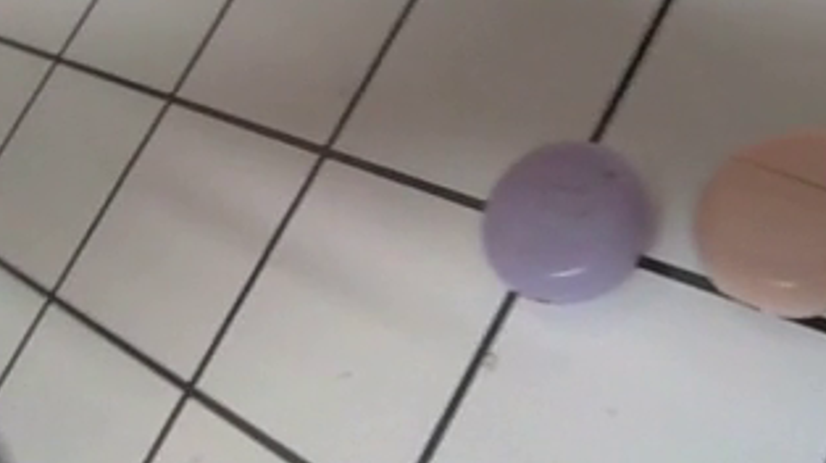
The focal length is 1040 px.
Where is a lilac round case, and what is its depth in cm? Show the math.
Position in the image: (569, 214)
Endpoints: (485, 222), (651, 222)
Span in the image = 651 - 485 = 166 px
Actual span ≈ 4.7 cm
Depth = focal length · actual span / span in the image = 1040 · 4.7 / 166 = 29.4 cm
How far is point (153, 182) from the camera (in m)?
0.44
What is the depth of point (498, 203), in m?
0.31
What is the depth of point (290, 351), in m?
0.35
